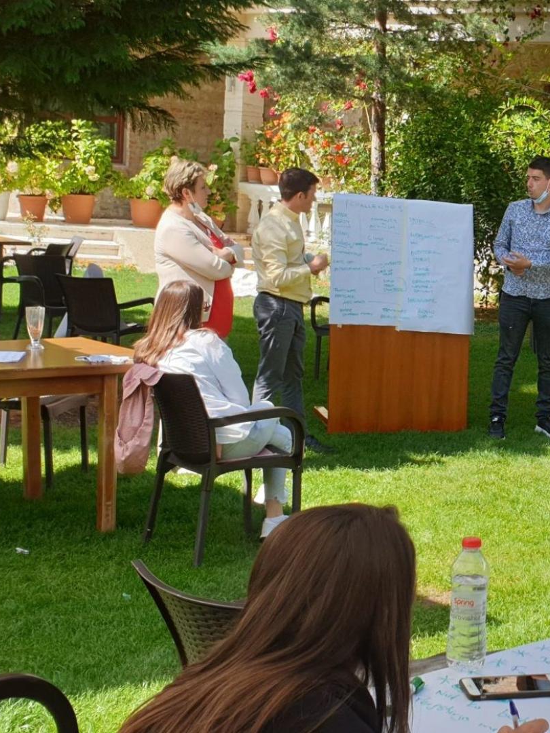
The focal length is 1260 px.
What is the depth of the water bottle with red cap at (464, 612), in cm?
285.7
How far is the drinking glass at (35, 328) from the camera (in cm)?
599.6
